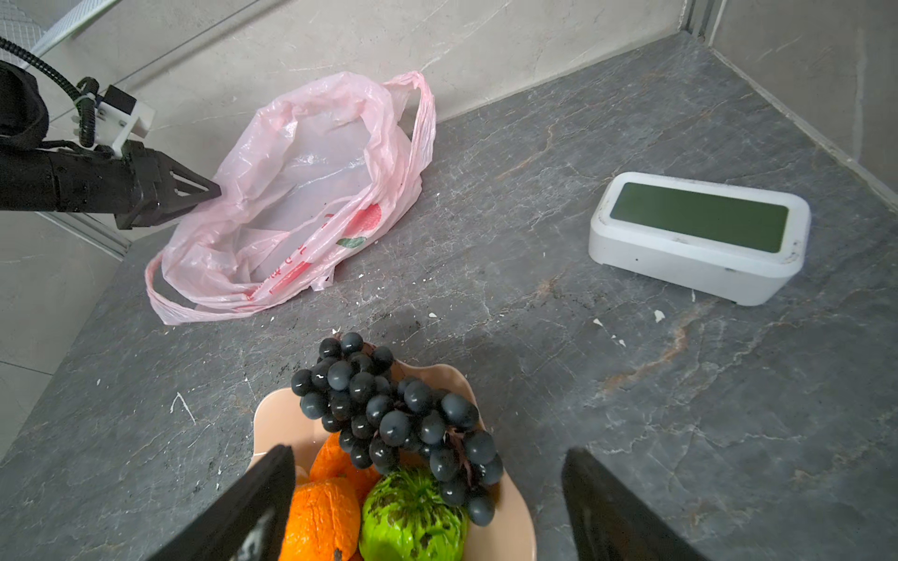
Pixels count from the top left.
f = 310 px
- Please say if the white clock-like box at (x=699, y=235) is on the left or right of the tool.
- Right.
- What's the forward offset of the white clock-like box at (x=699, y=235) from the fingertips along the tool axis? Round it.
- Approximately 7 inches.
